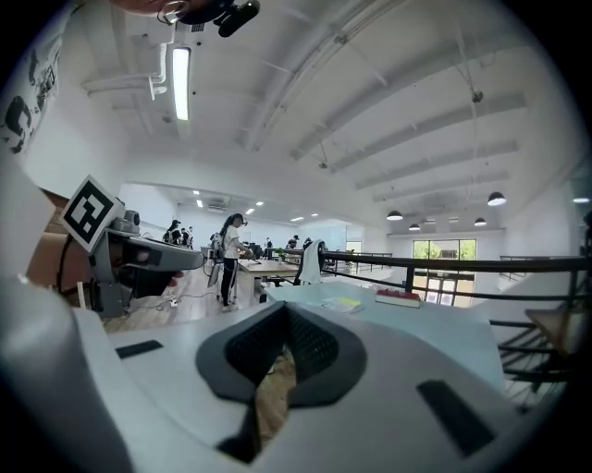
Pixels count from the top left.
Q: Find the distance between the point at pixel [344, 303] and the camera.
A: 72 centimeters
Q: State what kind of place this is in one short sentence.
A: It is a large, white indoor workspace with people, tables and a dark railing.
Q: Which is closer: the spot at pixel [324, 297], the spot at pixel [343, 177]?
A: the spot at pixel [324, 297]
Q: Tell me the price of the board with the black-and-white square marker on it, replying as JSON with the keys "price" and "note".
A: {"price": null, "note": "The price can't be determined from the photo."}
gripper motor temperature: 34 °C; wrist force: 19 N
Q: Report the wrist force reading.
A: 19 N
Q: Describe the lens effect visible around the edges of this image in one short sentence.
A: The image has strong fisheye distortion with dark, rounded corners.
